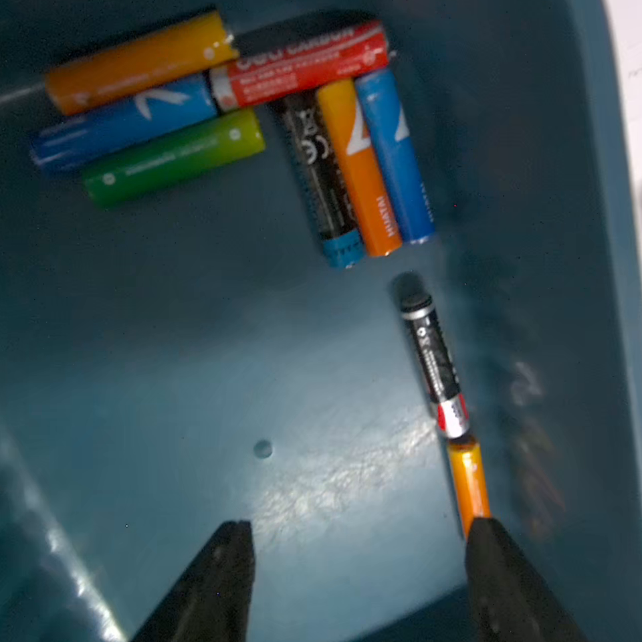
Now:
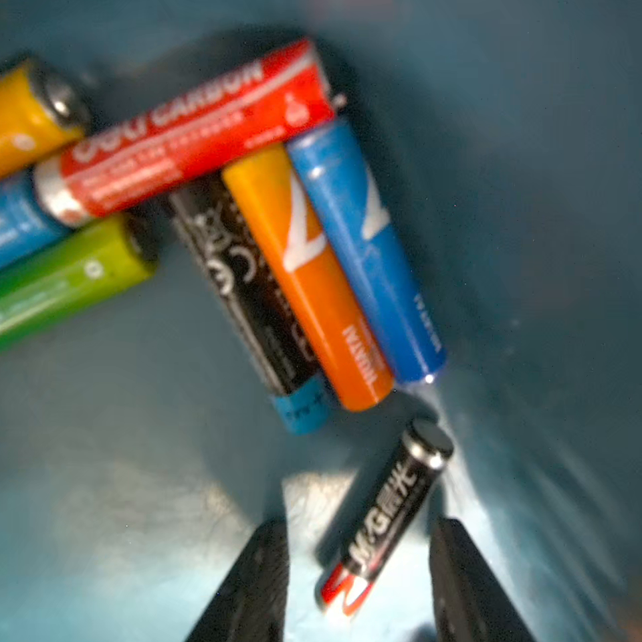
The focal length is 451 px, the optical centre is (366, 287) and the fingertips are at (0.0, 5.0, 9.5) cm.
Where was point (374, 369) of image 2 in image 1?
[392, 228]
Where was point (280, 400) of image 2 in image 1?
[331, 241]
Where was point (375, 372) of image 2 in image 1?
[392, 230]
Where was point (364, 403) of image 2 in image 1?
[382, 251]
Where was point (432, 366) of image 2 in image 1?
[426, 231]
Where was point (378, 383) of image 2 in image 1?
[393, 238]
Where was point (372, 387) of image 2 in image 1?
[389, 240]
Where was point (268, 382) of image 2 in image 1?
[326, 227]
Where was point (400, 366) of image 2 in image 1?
[407, 229]
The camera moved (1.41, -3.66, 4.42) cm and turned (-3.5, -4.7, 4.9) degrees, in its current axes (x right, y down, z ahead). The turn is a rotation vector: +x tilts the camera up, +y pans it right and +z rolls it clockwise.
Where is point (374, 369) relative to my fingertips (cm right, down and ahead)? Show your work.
In image 1: (392, 228)
Lens distortion: small
With the camera's turn undone = (392, 228) rotated by (3.5, 4.7, -4.9) degrees = (423, 196)
Disparity in y = 196 − 369 = -173 px
Pixels from centre = 196 − 287 = -91 px
Depth = (focal length × move down − pixels from centre × move ahead) ÷ disparity = (451 × (-3.66) − (-91) × 4.42) ÷ (-173) = (-1650.66 − (-402.22)) ÷ (-173) = -1248.44 ÷ (-173) = 7.2 cm
Right of the camera = (x − centre x) × depth ÷ focal length = (374 − 366) × 7.2 ÷ 451 = 0.1 cm
Down from the camera = (y − centre y) × depth ÷ focal length = (369 − 287) × 7.2 ÷ 451 = 1.3 cm
Offset = (right, down, depth) − fingertips = (0.1, 1.3, 7.2) − (0.0, 5.0, 9.5) = (0.1, -3.7, -2.3) cm
If I closed now, would that point be between the fingertips? no
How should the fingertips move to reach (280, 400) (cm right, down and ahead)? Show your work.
In image 1: (331, 241)
Lens distortion: small
With the camera's turn undone = (331, 241) rotated by (3.5, 4.7, -4.9) degrees = (363, 215)
Disparity in y = 215 − 400 = -185 px
Pixels from centre = 215 − 287 = -72 px
Depth = (focal length × move down − pixels from centre × move ahead) ÷ disparity = (451 × (-3.66) − (-72) × 4.42) ÷ (-185) = (-1650.66 − (-318.24)) ÷ (-185) = -1332.42 ÷ (-185) = 7.2 cm
Right of the camera = (x − centre x) × depth ÷ focal length = (280 − 366) × 7.2 ÷ 451 = -1.4 cm
Down from the camera = (y − centre y) × depth ÷ focal length = (400 − 287) × 7.2 ÷ 451 = 1.8 cm
Offset = (right, down, depth) − fingertips = (-1.4, 1.8, 7.2) − (0.0, 5.0, 9.5) = (-1.4, -3.2, -2.3) cm
If I closed now, would that point be between the fingertips? no
